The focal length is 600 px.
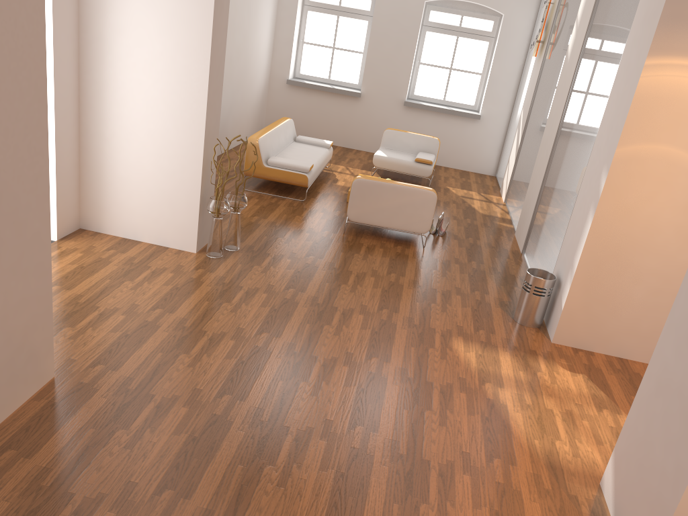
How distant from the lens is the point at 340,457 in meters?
3.19

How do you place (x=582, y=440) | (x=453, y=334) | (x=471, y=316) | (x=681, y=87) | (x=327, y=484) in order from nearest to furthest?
(x=327, y=484) < (x=582, y=440) < (x=681, y=87) < (x=453, y=334) < (x=471, y=316)

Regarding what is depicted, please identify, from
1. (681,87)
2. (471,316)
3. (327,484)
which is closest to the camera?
(327,484)

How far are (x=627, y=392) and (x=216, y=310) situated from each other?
3.08 meters

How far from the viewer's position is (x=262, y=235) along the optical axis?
19.9 ft

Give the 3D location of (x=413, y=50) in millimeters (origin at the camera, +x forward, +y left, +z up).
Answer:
(10085, -1177, 3508)

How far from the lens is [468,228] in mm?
7413

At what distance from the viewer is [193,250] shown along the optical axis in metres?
5.37

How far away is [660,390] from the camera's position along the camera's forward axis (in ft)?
9.39

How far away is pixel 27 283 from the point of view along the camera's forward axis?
3.00 m

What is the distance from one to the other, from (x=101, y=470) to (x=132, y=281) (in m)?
2.09

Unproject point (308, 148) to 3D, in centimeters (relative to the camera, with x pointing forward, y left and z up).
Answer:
(851, 50, 156)

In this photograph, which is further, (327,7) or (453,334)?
(327,7)

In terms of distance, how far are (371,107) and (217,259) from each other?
606 centimetres

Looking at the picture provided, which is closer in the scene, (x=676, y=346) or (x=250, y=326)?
(x=676, y=346)

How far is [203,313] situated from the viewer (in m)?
4.39

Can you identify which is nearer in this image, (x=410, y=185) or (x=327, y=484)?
(x=327, y=484)

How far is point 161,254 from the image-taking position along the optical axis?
5.23m

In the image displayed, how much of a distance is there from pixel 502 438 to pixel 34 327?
2716mm

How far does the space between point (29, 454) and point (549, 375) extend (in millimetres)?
3361

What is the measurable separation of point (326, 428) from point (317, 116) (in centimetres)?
815

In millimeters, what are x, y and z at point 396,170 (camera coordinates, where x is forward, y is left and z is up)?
(8948, -782, 1317)

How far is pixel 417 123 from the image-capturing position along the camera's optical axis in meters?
10.5
